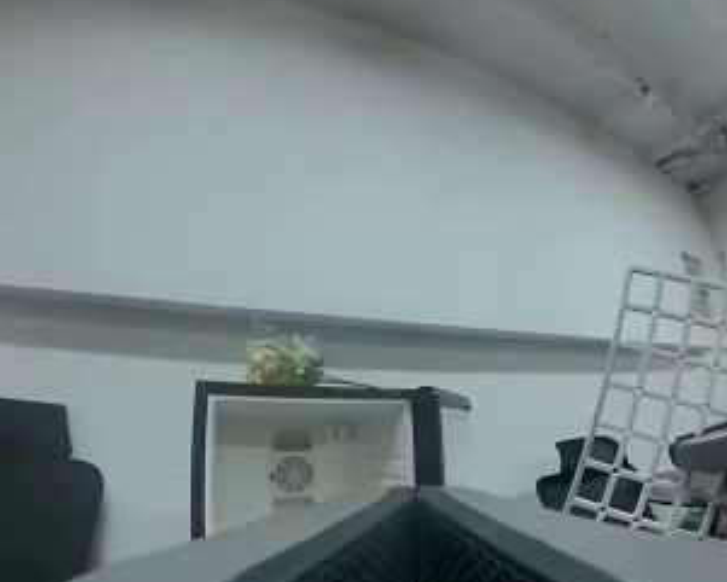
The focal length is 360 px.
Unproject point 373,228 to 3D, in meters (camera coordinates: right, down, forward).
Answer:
(0.032, -0.226, 1.306)

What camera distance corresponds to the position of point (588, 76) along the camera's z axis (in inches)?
70.19

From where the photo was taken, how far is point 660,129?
199.9 centimetres

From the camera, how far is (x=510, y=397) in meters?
1.331

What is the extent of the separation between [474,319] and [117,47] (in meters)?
1.792

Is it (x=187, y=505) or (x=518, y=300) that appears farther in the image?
(x=518, y=300)

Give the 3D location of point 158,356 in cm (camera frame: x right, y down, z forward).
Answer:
(-62.5, 19.0, 104.9)

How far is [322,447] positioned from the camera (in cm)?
77.5

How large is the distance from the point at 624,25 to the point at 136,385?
9.270 feet

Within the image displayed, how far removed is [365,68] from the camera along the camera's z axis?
1556 mm

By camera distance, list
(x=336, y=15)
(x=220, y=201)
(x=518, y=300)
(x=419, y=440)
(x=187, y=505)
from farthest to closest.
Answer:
(x=336, y=15) → (x=518, y=300) → (x=220, y=201) → (x=187, y=505) → (x=419, y=440)

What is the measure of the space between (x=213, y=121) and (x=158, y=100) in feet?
0.761

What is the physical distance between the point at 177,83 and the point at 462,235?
1.256 meters

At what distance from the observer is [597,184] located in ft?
6.180

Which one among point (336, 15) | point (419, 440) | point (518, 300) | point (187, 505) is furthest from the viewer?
point (336, 15)

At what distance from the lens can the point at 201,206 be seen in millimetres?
1137

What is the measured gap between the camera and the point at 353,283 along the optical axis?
1.215 meters

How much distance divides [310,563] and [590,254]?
6.545 feet

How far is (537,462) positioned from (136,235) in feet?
5.412

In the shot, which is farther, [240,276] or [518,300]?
[518,300]

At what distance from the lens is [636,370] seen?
1643mm

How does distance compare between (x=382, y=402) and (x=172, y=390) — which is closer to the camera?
(x=382, y=402)

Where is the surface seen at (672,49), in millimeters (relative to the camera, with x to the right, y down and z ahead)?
(1808, -1525, 1524)
